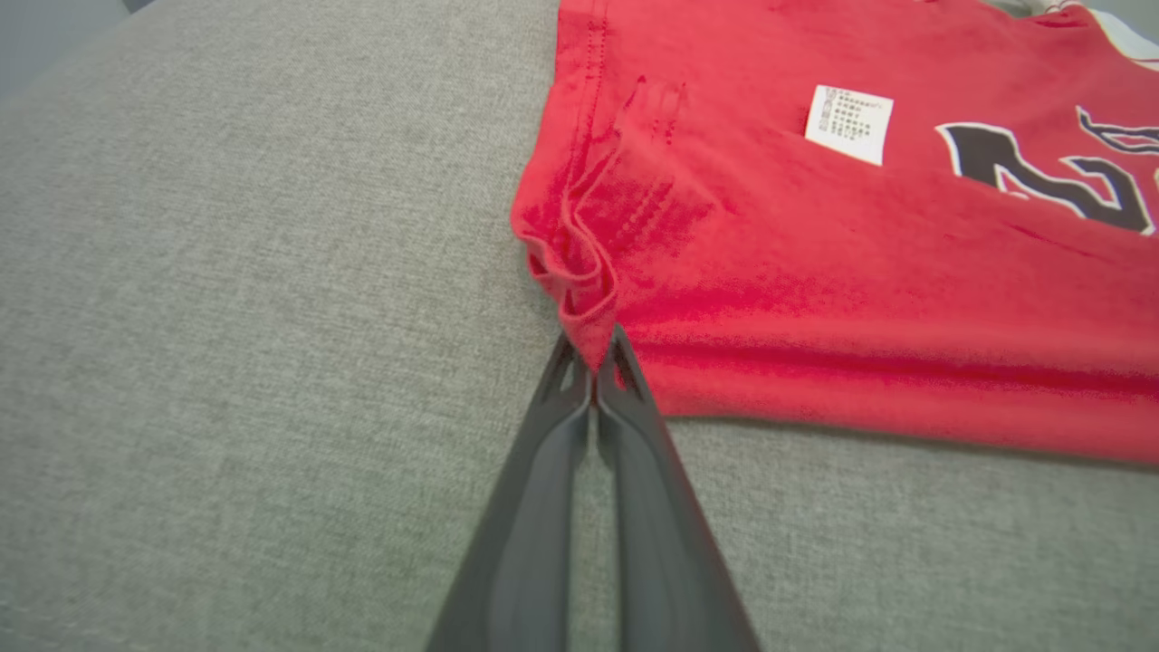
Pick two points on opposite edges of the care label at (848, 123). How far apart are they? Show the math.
Real span ~ 2.8 cm
Edges: (808, 114), (886, 132)
Span in the image = sqrt((886 - 808)**2 + (132 - 114)**2) = 80 px
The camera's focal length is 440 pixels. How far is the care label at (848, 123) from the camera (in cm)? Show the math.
Depth = focal length * real span / span in the image = 440 * 2.8 / 80 = 15.4 cm
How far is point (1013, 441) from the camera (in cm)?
10.9
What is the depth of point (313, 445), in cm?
10.0
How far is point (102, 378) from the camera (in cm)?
10.3
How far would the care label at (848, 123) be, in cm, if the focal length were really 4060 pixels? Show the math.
Depth = focal length * real span / span in the image = 4060 * 2.8 / 80 = 142.1 cm
